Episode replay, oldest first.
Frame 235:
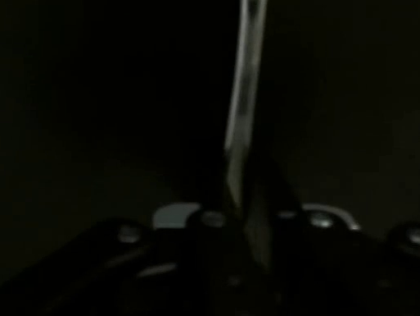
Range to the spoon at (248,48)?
6.2 inches

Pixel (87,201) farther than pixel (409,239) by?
1.7 inches

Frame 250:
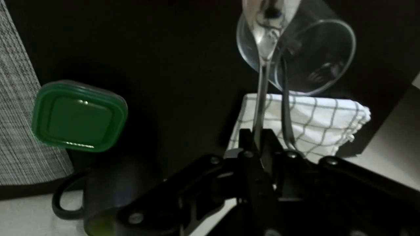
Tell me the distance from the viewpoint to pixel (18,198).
14.9 inches

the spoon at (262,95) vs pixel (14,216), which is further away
pixel (14,216)

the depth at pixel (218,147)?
16.0 inches

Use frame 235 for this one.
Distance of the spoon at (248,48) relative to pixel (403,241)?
2.4 inches

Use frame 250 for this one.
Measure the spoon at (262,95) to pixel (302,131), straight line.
10.2 inches

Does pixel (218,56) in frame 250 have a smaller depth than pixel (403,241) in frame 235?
no

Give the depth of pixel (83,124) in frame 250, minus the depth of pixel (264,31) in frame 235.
4.6 inches

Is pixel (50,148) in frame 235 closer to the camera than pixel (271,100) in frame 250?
yes

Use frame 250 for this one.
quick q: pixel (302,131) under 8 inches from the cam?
no

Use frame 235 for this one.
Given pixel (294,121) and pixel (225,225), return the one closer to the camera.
pixel (225,225)

